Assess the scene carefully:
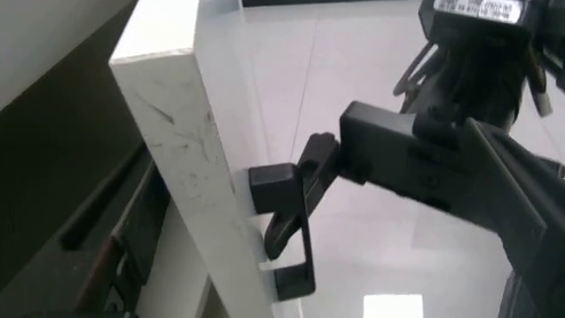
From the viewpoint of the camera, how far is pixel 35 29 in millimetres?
204

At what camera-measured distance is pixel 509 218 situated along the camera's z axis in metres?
0.091

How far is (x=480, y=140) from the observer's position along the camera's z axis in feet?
0.345

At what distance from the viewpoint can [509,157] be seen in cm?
9.8

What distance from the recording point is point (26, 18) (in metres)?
0.197

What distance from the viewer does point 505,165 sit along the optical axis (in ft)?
0.313

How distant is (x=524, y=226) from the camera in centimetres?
8.5

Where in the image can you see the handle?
(298, 239)

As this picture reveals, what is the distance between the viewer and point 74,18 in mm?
237
